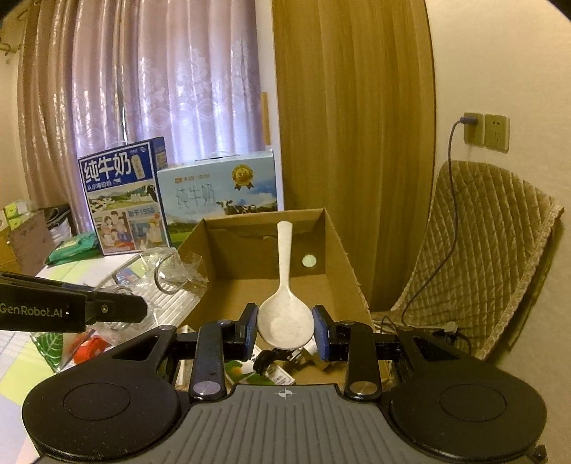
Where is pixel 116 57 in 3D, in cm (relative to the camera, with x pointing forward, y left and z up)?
(104.5, 99.0, 111.8)

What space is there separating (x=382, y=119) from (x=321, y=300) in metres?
0.57

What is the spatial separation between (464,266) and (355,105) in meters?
0.53

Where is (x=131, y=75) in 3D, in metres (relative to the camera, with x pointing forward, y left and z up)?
(1.145, 0.901, 1.010)

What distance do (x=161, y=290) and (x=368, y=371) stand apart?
0.487 feet

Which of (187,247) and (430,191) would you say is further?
(430,191)

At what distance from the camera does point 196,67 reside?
1207 mm

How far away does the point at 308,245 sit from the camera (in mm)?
467

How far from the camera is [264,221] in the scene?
1.460ft

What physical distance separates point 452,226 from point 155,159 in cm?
77.4

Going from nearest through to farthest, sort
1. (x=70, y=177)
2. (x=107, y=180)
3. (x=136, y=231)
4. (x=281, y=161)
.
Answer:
(x=107, y=180) < (x=136, y=231) < (x=281, y=161) < (x=70, y=177)

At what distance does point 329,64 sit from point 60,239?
5.525 feet

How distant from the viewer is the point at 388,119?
2.235 feet

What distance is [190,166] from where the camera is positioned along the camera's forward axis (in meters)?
0.55

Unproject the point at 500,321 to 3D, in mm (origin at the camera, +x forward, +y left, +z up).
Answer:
(427, -472, -163)

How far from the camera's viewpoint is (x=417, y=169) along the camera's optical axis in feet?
2.50

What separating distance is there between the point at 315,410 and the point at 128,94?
1.74 m

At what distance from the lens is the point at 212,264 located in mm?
479

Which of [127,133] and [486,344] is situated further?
[127,133]

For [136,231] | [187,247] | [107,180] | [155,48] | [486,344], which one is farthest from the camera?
[155,48]

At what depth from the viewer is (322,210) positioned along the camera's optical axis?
43.4cm

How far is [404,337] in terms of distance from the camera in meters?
0.08
